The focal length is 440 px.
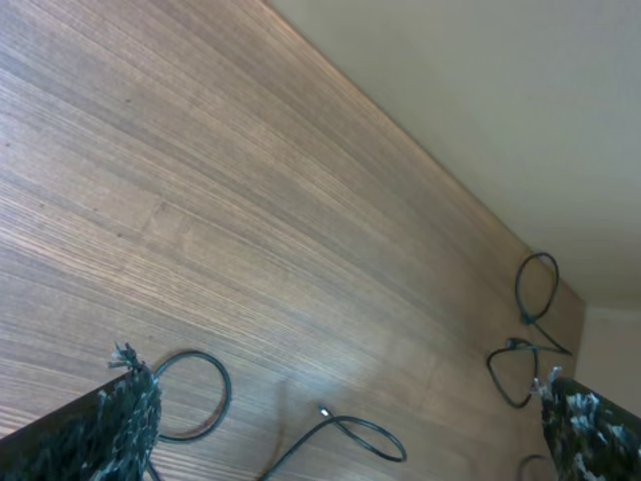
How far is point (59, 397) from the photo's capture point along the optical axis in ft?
1.340

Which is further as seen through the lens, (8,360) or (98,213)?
(98,213)

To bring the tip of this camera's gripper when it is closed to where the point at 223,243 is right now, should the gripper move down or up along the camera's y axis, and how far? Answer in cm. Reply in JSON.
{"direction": "up", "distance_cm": 3.0}

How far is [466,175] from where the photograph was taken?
717 millimetres

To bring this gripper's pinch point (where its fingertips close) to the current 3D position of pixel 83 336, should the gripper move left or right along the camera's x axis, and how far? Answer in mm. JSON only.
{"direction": "left", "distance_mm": 227}

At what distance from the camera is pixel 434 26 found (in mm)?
477

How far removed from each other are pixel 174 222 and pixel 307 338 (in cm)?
21.5

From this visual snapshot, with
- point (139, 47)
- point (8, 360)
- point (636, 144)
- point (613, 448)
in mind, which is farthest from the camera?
point (636, 144)

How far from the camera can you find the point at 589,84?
1.507 feet

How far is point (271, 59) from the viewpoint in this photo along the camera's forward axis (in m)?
0.548

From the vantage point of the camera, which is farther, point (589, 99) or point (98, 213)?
point (589, 99)

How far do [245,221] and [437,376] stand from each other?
40.2 cm

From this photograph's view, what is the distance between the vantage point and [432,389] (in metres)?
0.676

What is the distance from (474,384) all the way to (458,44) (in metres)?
0.549

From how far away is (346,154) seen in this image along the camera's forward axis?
0.604 m

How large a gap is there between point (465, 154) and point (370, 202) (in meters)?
0.180

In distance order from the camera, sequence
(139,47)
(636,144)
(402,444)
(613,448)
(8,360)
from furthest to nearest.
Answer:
(402,444), (636,144), (139,47), (8,360), (613,448)

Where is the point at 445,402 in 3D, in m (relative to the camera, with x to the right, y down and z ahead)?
(0.204, 0.265, 0.690)

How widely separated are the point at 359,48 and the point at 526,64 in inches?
8.14

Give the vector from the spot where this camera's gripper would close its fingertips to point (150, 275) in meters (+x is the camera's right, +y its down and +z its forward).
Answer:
(-0.179, 0.002, 0.361)

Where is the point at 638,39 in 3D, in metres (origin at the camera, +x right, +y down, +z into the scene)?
(0.309, -0.196, 0.391)

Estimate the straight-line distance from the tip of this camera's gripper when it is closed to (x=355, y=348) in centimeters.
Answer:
51.5

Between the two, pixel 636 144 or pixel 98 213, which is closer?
pixel 98 213

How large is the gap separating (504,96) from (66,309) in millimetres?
537

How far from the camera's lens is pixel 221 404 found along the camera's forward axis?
489 mm

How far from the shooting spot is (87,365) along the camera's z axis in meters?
0.421

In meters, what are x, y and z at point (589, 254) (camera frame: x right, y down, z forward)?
(0.517, 0.027, 0.787)
